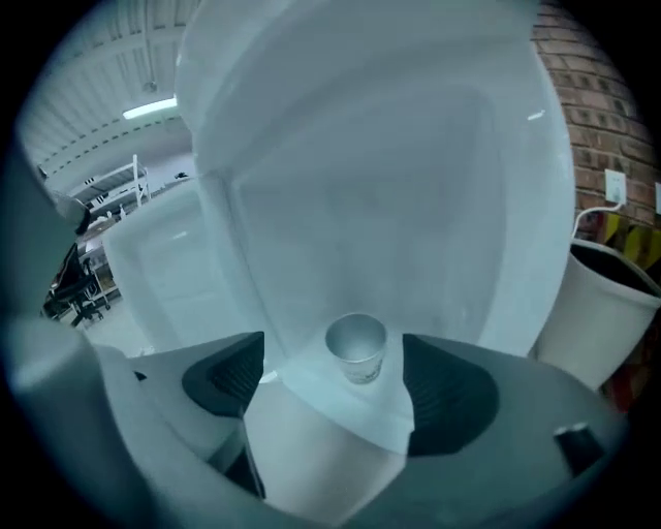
As far as I can tell, the surface at (193,277) is 0.180m from the camera.
The surface at (282,380) is at a depth of 0.221m.
The distance separating the surface at (193,329) and the surface at (193,277) is roughly 0.112m.
A straight line from the surface at (251,328) to the surface at (272,392) would be 0.126m long.
